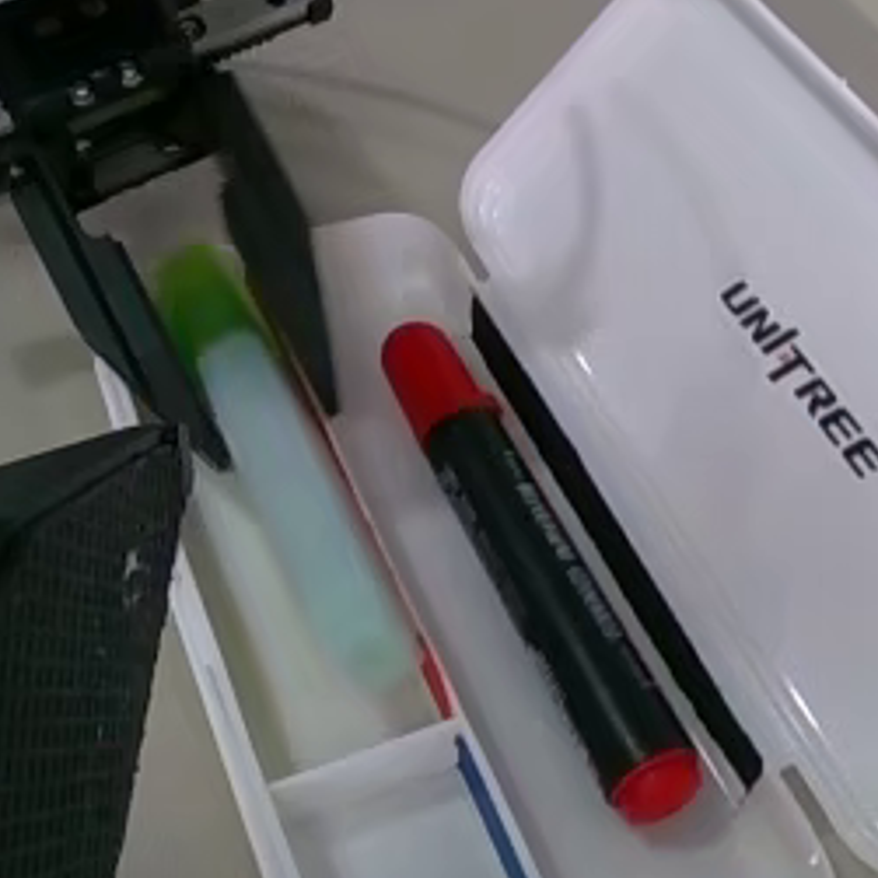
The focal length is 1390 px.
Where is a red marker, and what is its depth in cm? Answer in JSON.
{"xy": [529, 561], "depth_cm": 27.4}
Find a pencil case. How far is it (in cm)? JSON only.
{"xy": [851, 435], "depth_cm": 26.4}
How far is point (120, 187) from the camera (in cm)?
29.8
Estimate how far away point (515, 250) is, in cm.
32.9
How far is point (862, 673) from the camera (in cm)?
25.2
